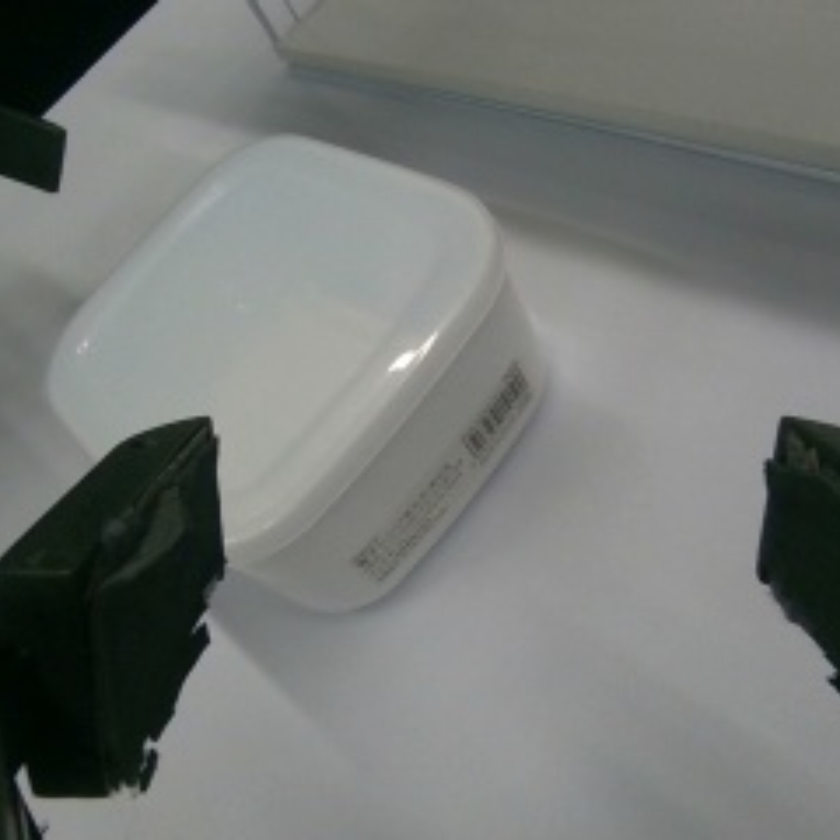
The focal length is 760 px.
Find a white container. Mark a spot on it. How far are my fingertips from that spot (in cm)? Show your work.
Where the fingertips would meet: at (485, 478), depth ≈ 11.2 cm
White container: at (306, 316), depth ≈ 19.4 cm
Forward = object depth - fingertip depth = 19.4 - 11.2 = 8.2 cm
Right of the fingertips ≈ -3.9 cm
Down from the fingertips ≈ -3.5 cm
Total distance = √(forward² + right² + down²) = √(8.2² + (-3.9)² + (-3.5)²) = 9.7 cm
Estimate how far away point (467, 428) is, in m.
0.20
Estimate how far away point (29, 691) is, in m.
0.07
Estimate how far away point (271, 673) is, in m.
0.22
